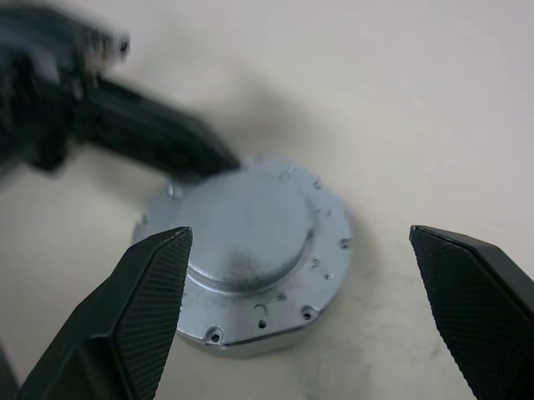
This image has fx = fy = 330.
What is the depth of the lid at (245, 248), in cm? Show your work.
True size: about 8.0 cm
Opposite edges: (224, 173), (274, 350)
Size in the image = sqrt((274 - 224)^2 + (350 - 173)^2) = 184 px
Distance from the camera = focal length * true size / size in the image = 330 * 8.0 / 184 = 14.3 cm
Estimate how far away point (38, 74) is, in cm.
10.8
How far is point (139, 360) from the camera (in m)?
0.063
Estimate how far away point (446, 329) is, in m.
0.082
